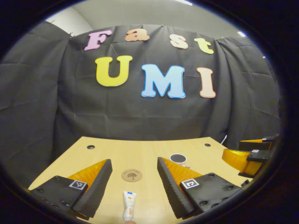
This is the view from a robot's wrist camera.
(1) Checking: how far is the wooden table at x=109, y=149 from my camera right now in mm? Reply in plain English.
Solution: Roughly 609 millimeters from the viewpoint.
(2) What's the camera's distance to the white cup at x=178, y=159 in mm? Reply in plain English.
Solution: The white cup at x=178, y=159 sits about 433 millimeters away.
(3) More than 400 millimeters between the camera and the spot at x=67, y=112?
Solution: Yep
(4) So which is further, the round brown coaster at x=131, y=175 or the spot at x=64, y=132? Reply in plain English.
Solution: The spot at x=64, y=132, it's more distant.
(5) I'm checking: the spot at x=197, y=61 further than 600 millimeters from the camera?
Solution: Yep
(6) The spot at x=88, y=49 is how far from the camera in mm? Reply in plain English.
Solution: 750 millimeters, roughly.
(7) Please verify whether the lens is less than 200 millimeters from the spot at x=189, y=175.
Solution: Yep
